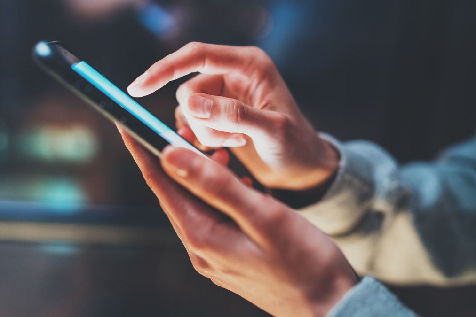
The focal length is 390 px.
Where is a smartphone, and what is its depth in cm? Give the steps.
Location: (107, 98)
Edge pixels: (35, 45), (205, 156)
Apparent size = √((205 - 35)² + (156 - 45)²) = 203 px
Real size ≈ 12.5 cm
Distance from the camera = focal length · real size / apparent size = 390 · 12.5 / 203 = 24.0 cm
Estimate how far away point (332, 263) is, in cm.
25.8
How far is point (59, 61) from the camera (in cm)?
23.5
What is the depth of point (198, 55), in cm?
30.6
